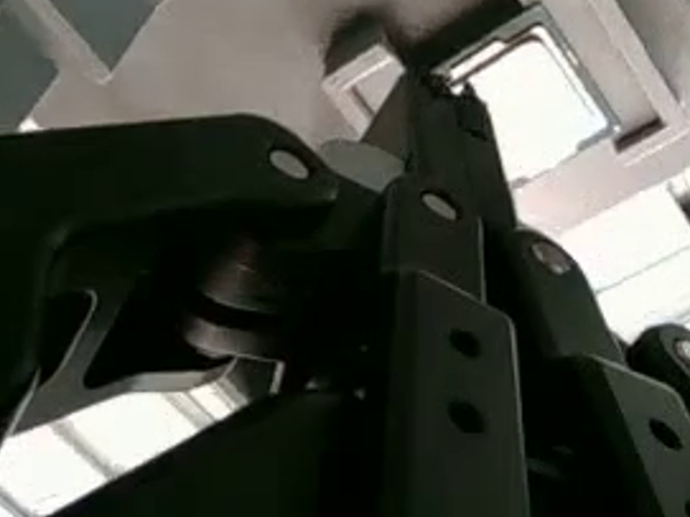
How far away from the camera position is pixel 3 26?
23.1 centimetres

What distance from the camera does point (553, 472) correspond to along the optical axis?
9.6cm

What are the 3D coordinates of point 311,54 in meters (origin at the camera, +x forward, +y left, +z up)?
(0.237, 0.008, 0.048)

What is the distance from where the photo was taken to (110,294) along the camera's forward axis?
103 millimetres

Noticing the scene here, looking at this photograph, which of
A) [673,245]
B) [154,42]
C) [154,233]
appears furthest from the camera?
[673,245]

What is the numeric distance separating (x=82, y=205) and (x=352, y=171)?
47 mm

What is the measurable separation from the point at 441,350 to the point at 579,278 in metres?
0.042

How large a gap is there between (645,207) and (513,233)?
14.7 cm

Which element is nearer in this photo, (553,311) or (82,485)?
(553,311)

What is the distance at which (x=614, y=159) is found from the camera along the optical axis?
24.6 centimetres

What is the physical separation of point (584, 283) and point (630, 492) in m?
0.045

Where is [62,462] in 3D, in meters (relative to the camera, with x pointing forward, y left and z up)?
(0.331, 0.092, -0.066)

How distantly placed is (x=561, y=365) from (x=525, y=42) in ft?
0.424

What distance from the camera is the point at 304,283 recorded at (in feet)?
0.372

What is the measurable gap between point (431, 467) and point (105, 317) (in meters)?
0.042

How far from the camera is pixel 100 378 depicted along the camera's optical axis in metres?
0.107

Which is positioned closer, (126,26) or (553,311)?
(553,311)

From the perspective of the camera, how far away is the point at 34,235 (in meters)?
0.087

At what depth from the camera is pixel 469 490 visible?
7.7 cm

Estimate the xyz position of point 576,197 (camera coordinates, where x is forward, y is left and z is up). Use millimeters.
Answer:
(254, -59, 16)

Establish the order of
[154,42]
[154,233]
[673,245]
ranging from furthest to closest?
[673,245] > [154,42] > [154,233]

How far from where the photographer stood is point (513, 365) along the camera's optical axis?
3.74 inches

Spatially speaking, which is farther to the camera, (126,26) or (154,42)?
(154,42)
